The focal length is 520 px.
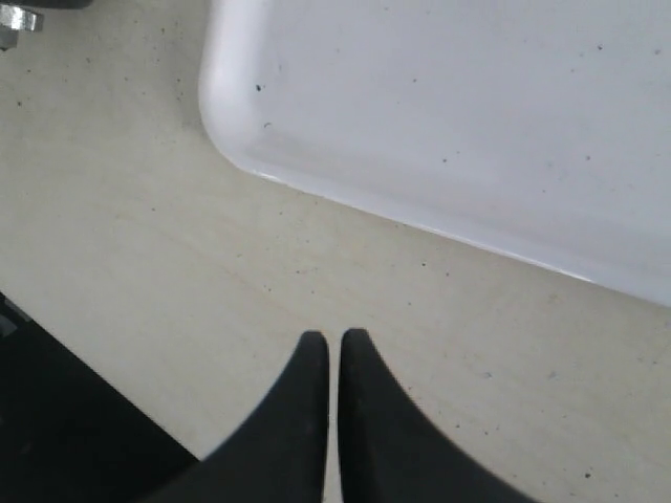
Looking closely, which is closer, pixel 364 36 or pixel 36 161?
pixel 364 36

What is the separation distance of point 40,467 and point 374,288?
223mm

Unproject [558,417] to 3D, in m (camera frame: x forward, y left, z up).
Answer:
(0.177, -0.076, -0.064)

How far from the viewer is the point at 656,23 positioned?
6.07 inches

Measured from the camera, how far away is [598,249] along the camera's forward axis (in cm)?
16.5

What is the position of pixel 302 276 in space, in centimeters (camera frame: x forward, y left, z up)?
(20.6, 1.2, -1.9)

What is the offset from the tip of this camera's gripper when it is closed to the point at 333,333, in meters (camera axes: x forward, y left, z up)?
(0.083, -0.001, -0.009)

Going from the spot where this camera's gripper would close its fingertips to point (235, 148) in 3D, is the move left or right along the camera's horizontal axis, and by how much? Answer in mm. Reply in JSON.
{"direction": "left", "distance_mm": 39}

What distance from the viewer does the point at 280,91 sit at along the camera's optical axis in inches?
7.87

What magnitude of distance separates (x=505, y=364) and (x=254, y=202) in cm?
11.3

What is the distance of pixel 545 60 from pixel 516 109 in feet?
0.06

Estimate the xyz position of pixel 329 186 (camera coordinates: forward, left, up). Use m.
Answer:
(0.192, 0.001, 0.016)

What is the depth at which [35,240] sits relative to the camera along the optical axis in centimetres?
25.7

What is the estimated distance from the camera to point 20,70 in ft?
0.81

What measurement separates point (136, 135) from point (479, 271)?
15.6 centimetres

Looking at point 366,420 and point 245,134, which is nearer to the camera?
point 366,420

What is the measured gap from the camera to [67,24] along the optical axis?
0.23 metres

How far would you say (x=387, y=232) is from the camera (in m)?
0.19

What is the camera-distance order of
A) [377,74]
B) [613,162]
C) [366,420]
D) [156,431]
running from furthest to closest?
[156,431] > [377,74] > [613,162] > [366,420]

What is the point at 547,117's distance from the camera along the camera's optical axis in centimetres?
16.7

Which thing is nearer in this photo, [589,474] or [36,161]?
[589,474]

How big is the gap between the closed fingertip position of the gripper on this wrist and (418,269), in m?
0.08

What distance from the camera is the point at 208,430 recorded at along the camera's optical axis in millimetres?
231

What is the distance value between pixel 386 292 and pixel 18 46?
209 millimetres

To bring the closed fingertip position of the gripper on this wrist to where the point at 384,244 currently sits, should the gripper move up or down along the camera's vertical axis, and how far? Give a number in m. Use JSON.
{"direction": "up", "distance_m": 0.026}

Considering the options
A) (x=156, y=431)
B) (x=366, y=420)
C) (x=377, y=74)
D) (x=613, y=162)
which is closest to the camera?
(x=366, y=420)

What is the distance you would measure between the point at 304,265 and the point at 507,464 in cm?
10.3
